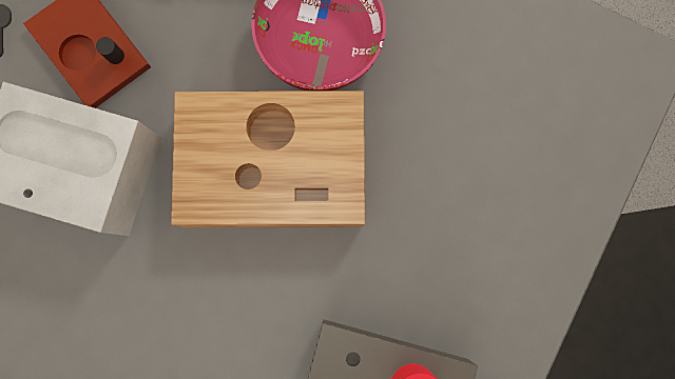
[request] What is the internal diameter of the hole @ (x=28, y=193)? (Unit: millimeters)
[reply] 7
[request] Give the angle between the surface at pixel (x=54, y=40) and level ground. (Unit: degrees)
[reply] 0
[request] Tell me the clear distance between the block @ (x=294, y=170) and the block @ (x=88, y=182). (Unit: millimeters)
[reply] 20
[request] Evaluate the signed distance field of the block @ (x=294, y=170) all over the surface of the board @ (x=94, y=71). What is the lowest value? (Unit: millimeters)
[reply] 45
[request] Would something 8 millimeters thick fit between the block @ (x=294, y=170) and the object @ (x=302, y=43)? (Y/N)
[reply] N
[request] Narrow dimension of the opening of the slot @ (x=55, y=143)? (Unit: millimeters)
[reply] 33
